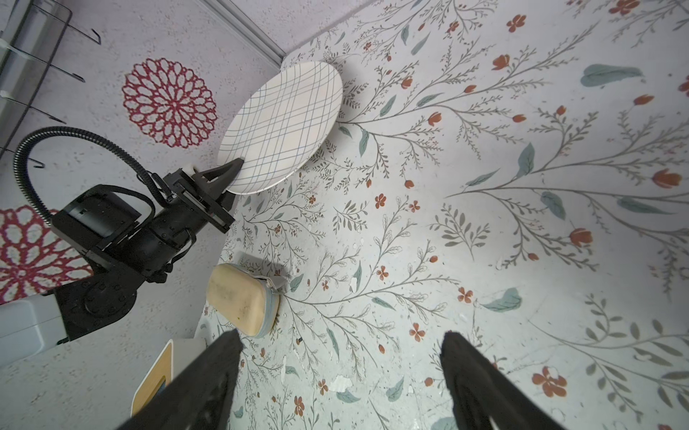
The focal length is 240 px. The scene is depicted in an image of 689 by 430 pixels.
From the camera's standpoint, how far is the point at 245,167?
1.296ft

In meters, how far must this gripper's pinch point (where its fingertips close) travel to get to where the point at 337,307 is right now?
0.20

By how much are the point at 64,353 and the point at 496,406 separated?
0.69m

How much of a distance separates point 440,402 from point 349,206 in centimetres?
20.9

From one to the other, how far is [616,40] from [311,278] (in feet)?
1.18

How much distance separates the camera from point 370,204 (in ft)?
0.98

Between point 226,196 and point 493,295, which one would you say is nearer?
point 493,295

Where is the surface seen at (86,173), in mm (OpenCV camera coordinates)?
(-463, -61, 436)

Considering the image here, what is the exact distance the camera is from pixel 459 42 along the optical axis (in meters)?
0.28

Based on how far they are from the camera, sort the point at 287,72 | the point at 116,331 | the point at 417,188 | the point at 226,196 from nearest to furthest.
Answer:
the point at 417,188
the point at 226,196
the point at 287,72
the point at 116,331

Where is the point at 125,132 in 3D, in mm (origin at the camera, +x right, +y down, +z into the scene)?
(-423, -141, 469)

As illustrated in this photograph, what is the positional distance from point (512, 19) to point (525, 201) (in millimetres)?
182

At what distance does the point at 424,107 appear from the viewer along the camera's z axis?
0.932 ft

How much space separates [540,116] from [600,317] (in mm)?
146

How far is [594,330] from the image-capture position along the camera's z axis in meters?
0.15

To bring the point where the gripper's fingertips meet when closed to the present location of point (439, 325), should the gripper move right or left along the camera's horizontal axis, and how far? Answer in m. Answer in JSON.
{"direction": "right", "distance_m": 0.086}

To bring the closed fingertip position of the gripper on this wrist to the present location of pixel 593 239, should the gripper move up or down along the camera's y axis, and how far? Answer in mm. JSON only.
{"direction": "up", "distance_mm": 31}

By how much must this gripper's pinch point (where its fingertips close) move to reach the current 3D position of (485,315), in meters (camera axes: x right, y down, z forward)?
(0.115, 0.028, 0.097)

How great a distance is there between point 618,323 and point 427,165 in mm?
176

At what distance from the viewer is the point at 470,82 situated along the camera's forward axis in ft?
0.83

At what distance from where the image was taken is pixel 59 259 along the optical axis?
42.0 cm

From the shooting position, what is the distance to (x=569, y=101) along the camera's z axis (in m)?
0.19

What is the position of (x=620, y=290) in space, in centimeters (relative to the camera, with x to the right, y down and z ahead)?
(17.3, 4.7, 14.9)

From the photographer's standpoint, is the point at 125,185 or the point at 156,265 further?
the point at 125,185

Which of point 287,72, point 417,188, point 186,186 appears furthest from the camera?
point 287,72

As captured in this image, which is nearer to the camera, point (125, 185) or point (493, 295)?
point (493, 295)

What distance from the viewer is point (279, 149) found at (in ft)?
1.24
